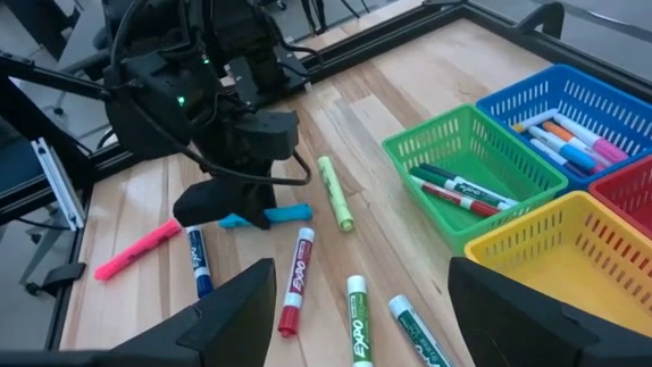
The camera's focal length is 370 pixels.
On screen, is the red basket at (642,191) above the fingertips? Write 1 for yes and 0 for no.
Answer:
1
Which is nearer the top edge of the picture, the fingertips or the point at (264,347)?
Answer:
the fingertips
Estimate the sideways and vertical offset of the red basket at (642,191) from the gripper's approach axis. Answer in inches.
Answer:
10.4 right / 1.7 down
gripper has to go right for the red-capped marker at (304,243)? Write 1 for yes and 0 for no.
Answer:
0
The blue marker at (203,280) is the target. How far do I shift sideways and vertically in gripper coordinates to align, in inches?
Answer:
5.8 left / 6.4 down
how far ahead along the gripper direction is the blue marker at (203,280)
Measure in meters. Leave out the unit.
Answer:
0.257
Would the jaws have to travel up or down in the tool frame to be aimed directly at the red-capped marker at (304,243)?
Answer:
down
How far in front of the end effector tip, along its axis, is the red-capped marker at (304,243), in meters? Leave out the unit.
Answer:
0.266
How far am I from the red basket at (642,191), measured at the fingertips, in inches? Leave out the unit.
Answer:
13.4
